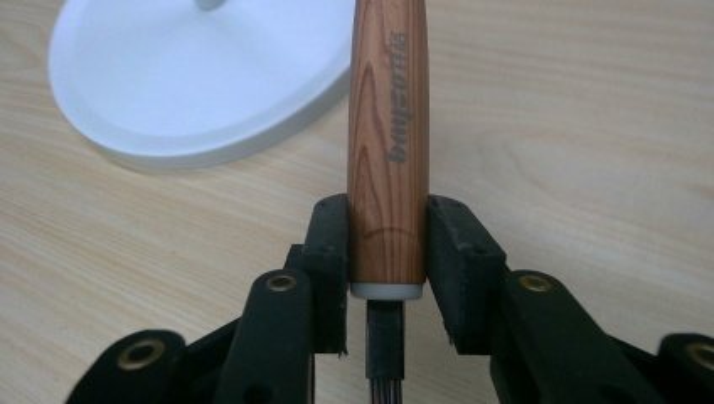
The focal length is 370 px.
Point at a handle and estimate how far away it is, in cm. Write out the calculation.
Location: (388, 170)
Endpoints: (348, 148), (426, 150)
Span in the image = √((426 − 348)² + (150 − 148)²) = 78 px
Actual span ≈ 2.0 cm
Depth = focal length × actual span / span in the image = 370 × 2.0 / 78 = 9.5 cm
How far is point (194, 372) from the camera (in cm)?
6.1
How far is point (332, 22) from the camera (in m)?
0.186
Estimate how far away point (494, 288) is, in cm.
7.2
